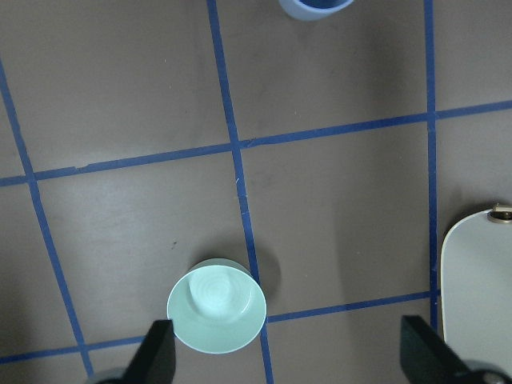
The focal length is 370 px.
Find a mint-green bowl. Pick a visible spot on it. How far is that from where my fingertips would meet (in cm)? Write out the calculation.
Where the fingertips would meet: at (285, 328), depth ≈ 16.0 cm
Mint-green bowl: at (216, 303), depth ≈ 48.8 cm
Forward = object depth - fingertip depth = 48.8 - 16.0 = 32.8 cm
Right of the fingertips ≈ -6.9 cm
Down from the fingertips ≈ 9.1 cm
Distance = √(forward² + right² + down²) = √(32.8² + (-6.9)² + 9.1²) = 34.7 cm
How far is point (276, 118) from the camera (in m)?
0.431
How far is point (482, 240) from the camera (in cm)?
47.8
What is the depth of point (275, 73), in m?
0.417
